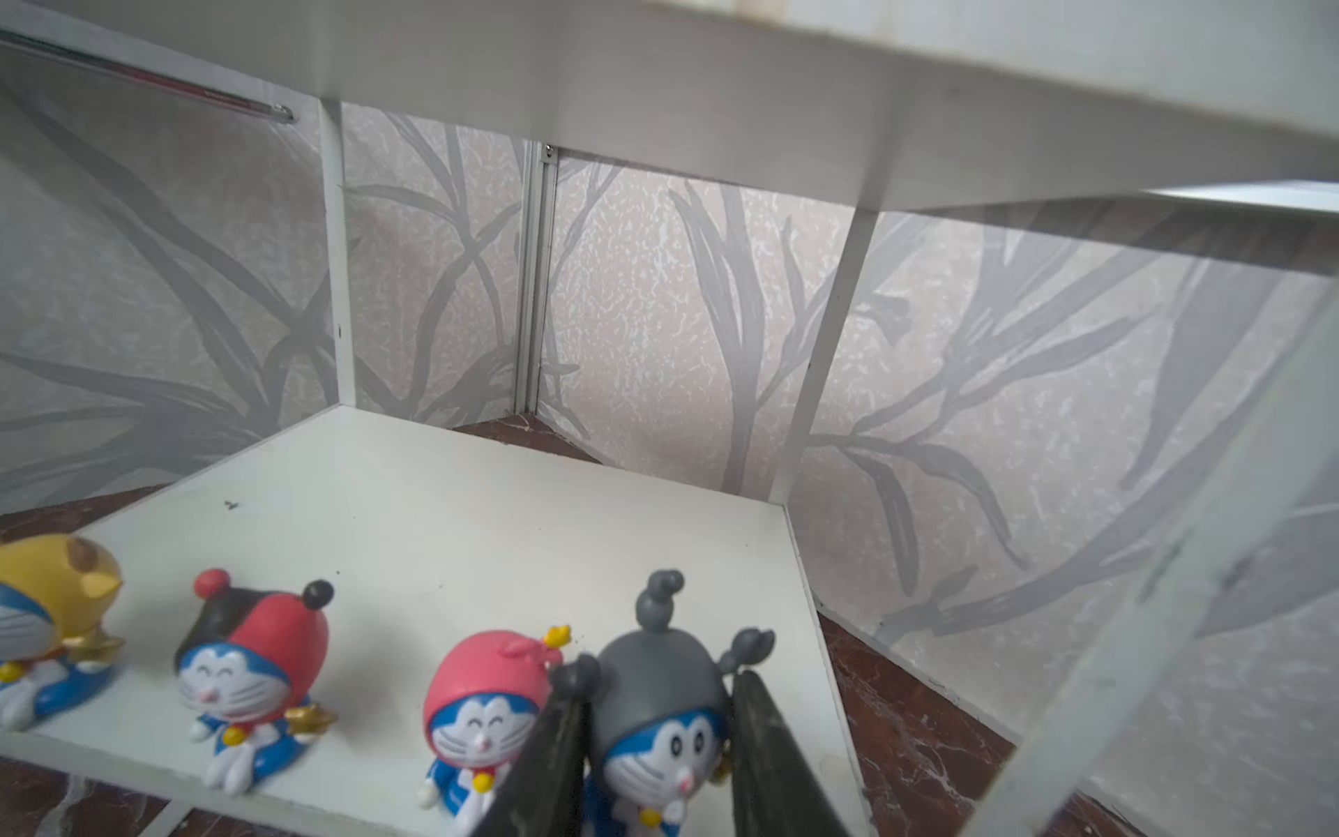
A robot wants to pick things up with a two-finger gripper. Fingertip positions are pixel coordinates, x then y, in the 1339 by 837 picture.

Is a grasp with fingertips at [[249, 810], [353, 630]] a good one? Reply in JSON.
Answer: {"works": true}

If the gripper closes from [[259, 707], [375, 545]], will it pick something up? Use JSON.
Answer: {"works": false, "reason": "finger_hits_object"}

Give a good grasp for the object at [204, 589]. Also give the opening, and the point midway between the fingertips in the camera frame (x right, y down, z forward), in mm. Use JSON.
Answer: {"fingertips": [[100, 711], [422, 704]], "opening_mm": 72, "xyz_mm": [-97, 68, 120]}

